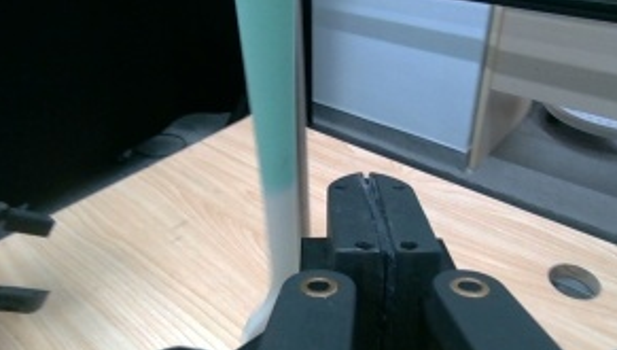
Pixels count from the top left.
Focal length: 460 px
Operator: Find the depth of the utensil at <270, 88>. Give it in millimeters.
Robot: 110 mm.
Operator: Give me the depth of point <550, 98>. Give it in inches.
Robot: It's about 56.1 in away.
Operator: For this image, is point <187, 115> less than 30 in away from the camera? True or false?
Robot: False
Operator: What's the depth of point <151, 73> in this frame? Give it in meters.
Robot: 1.679 m from the camera.
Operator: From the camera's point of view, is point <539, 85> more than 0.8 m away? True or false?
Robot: True
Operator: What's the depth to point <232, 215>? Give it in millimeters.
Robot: That's 582 mm.
